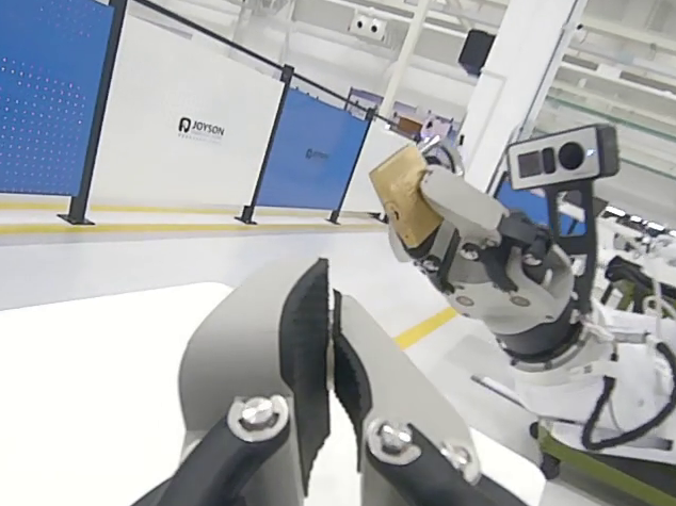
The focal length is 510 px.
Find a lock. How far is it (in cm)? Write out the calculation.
Position in the image: (402, 196)
Endpoints: (390, 157), (429, 236)
Size in the image = sqrt((429 - 390)^2 + (236 - 157)^2) = 88 px
Real size: about 4.5 cm
Depth = focal length * real size / size in the image = 510 * 4.5 / 88 = 26.1 cm
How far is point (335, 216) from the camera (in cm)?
480.7
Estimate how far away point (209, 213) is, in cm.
349.0
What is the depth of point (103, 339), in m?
0.580
